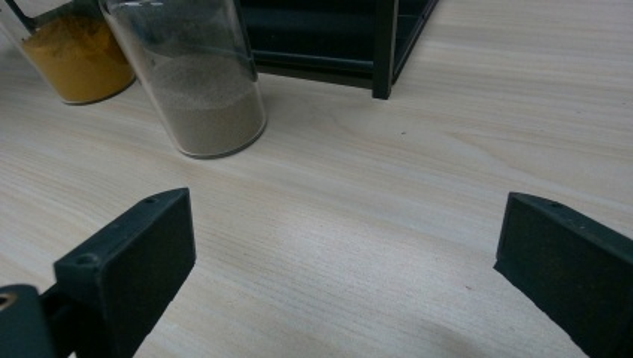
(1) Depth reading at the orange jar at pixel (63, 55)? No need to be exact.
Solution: about 267 millimetres
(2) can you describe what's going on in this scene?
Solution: two black gripper fingers are spread open over a pale wood-grain surface, with nothing between them. toward the top left there are two clear containers, one with grey-brown powder and one with something orange-yellow in it. a black frame or rack stands behind them.
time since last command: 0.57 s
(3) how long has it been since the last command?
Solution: 0.57 s
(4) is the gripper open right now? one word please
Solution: yes
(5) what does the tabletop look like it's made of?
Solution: light wood or wood-look laminate
